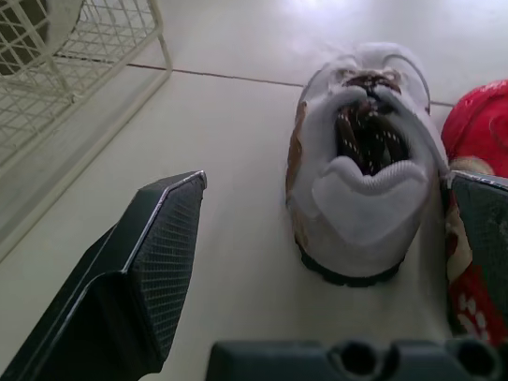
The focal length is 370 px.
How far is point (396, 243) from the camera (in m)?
0.121
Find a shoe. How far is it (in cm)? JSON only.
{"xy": [366, 152], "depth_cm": 12.1}
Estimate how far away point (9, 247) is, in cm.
18.6
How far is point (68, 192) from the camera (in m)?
0.209
